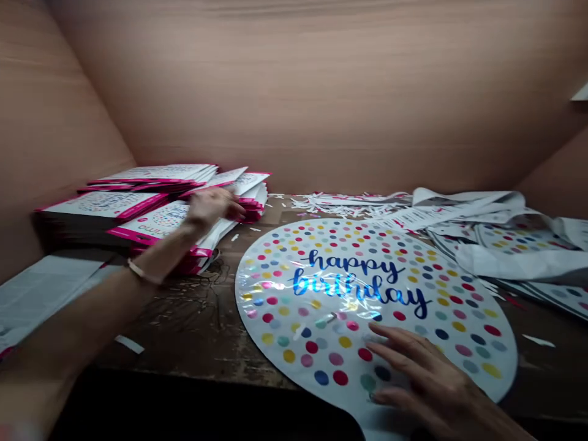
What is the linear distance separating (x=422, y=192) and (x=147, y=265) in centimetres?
72.3

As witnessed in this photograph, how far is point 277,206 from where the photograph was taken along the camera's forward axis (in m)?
0.60

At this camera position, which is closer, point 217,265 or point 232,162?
point 217,265

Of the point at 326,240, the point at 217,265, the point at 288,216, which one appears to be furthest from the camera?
the point at 288,216

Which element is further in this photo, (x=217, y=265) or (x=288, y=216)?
(x=288, y=216)

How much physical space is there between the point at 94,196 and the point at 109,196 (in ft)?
0.11

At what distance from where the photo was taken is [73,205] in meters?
0.33

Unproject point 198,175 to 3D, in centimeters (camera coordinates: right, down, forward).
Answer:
(-24.4, -15.2, 46.7)

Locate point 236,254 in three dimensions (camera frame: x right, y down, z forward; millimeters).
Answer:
(-125, 99, 408)

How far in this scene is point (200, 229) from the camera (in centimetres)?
24.4

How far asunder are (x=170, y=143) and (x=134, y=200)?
0.34 metres

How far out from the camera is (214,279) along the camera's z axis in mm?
351

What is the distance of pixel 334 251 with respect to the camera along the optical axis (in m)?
0.44

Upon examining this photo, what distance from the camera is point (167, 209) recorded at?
1.293 ft

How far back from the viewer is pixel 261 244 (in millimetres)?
442

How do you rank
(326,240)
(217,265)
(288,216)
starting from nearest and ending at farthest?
(217,265) → (326,240) → (288,216)

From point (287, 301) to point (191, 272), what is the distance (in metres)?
0.20

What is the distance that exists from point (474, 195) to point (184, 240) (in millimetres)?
793

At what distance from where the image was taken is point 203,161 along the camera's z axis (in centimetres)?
59.7

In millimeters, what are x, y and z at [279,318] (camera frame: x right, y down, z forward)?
(-23, 201, 298)

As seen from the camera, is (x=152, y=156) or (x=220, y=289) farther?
(x=152, y=156)

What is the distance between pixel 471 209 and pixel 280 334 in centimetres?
64.4

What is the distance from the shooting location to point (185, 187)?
425mm
